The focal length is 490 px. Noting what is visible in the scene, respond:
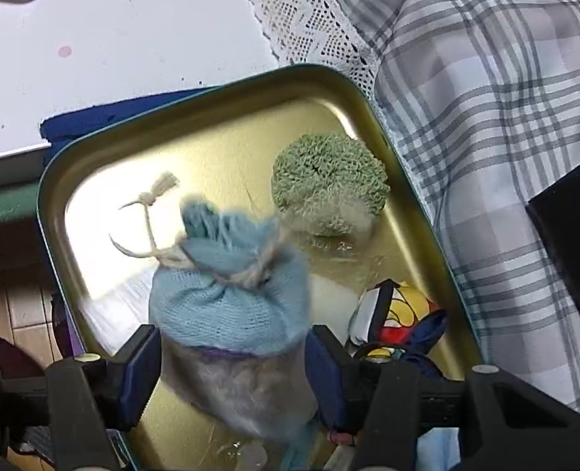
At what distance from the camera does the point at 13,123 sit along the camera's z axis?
0.288 meters

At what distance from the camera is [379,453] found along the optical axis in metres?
0.070

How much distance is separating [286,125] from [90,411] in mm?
249

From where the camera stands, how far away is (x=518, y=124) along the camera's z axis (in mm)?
268

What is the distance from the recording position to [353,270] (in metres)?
0.292

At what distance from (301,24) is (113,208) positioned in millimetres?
191

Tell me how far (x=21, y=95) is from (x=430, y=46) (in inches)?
10.92

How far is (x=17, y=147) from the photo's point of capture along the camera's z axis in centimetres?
28.5

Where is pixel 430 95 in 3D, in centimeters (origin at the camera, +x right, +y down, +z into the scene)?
(9.1, -8.8, 29.4)

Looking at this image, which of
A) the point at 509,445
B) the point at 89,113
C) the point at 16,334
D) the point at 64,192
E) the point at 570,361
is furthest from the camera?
the point at 16,334

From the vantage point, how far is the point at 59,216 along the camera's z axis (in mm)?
263

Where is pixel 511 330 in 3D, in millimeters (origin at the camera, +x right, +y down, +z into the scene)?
(128, 54, 256)

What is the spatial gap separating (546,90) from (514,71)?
0.084ft

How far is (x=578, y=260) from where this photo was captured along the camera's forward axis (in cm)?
23.9

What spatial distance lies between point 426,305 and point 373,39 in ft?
0.577

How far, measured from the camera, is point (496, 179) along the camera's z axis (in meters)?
0.261

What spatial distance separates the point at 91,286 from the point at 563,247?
26.8 centimetres

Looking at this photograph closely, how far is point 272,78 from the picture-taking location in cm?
28.0

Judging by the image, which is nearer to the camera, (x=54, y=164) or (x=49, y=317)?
(x=54, y=164)

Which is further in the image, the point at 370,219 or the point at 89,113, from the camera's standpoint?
the point at 89,113

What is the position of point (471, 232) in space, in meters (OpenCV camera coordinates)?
(0.105, -0.001, 0.268)

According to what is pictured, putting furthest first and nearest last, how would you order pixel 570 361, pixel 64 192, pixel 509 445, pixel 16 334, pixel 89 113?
pixel 16 334 > pixel 89 113 > pixel 64 192 > pixel 570 361 > pixel 509 445

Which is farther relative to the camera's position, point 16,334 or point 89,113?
point 16,334
